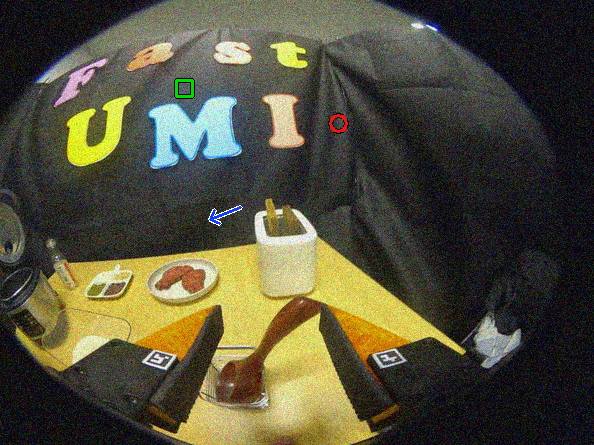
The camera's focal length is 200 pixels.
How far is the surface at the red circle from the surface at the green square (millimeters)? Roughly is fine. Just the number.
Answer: 717
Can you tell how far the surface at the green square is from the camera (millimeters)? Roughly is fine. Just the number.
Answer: 537
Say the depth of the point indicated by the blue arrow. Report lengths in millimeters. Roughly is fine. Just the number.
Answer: 741
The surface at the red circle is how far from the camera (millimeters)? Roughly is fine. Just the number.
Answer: 817
